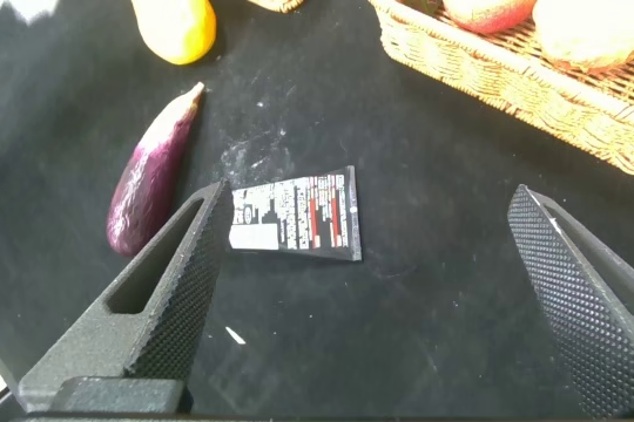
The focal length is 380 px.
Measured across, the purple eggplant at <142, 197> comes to 40 millimeters.
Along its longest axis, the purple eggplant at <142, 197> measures 145 millimeters.
